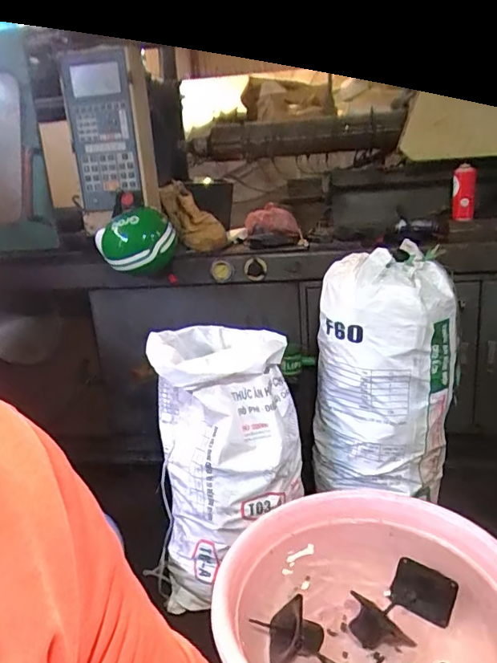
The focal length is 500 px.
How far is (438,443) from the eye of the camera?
148.1cm

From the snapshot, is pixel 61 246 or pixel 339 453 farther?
pixel 61 246

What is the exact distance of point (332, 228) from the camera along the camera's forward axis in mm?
1936

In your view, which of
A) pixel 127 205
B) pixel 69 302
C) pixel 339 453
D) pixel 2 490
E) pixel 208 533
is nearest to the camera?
pixel 2 490

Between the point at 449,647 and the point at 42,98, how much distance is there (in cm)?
195.6

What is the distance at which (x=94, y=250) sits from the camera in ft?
6.101

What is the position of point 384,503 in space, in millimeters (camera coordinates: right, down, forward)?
(238, 301, 881)

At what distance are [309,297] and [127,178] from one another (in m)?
0.765

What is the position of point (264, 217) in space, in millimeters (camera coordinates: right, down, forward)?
(71, -519, 2283)

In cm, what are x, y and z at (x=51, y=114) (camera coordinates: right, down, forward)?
(-70.6, -77.8, 180.4)

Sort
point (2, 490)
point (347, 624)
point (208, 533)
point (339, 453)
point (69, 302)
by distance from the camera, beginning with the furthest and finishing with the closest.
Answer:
1. point (69, 302)
2. point (339, 453)
3. point (208, 533)
4. point (347, 624)
5. point (2, 490)

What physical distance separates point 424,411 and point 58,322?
144.9 centimetres

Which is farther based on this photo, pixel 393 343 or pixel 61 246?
pixel 61 246

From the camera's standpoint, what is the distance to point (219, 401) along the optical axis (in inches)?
52.80

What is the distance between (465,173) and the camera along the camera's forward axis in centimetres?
205.1

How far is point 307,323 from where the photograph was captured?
5.957 feet

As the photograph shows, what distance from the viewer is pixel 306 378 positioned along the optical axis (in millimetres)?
1611

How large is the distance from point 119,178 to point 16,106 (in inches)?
18.56

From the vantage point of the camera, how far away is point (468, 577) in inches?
29.44

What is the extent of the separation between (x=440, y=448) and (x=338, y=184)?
1224mm

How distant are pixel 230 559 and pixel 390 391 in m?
0.755

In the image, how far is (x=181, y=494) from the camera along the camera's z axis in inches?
53.84

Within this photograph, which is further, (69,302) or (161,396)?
(69,302)
